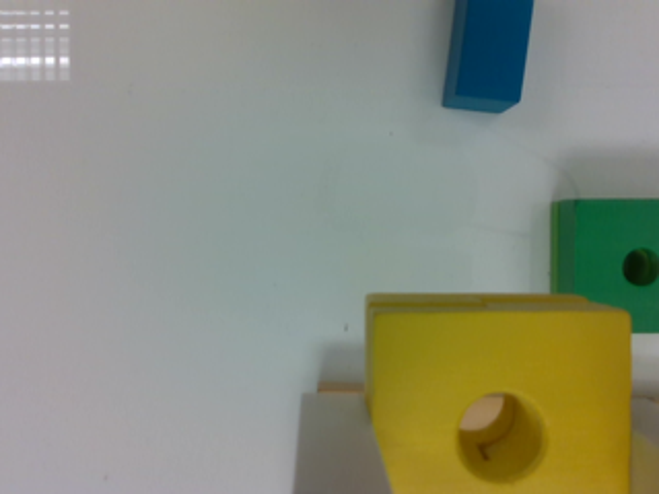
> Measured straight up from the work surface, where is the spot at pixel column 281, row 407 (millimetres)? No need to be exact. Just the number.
0
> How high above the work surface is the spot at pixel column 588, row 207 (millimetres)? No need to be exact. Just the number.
27
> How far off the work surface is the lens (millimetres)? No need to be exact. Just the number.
310
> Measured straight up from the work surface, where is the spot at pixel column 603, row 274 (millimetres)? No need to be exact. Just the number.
27
